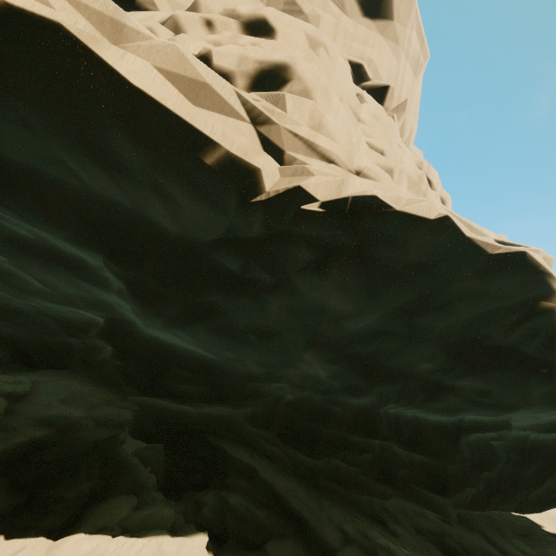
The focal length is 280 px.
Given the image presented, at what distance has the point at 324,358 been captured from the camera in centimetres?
709

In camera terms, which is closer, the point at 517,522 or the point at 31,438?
the point at 31,438

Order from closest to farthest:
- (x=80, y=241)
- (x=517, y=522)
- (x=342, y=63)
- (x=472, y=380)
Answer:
(x=80, y=241)
(x=472, y=380)
(x=342, y=63)
(x=517, y=522)

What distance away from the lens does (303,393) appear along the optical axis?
9.91m

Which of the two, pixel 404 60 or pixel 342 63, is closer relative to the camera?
pixel 342 63

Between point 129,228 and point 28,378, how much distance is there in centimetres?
633

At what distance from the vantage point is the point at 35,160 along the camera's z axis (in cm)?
419

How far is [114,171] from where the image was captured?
4.32 m

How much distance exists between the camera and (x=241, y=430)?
13.0 m

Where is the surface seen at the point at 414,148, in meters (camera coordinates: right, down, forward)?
(13.33, -12.57, 27.08)

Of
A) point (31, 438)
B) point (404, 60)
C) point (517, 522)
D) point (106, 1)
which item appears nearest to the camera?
point (106, 1)

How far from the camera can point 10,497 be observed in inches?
198

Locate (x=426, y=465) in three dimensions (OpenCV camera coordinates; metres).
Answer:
(5.10, 6.40, 9.51)

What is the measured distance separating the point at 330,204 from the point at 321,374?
5715 millimetres

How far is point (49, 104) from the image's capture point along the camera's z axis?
355 cm

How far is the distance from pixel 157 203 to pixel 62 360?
10016 mm

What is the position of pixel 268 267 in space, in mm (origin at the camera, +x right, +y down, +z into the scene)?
(-183, -199, 5102)

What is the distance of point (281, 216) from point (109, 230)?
3208mm

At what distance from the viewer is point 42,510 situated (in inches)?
210

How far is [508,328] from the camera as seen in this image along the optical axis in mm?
6027

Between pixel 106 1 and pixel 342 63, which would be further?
pixel 342 63

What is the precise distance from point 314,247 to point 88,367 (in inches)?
409

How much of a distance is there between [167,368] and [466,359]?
27.1 ft
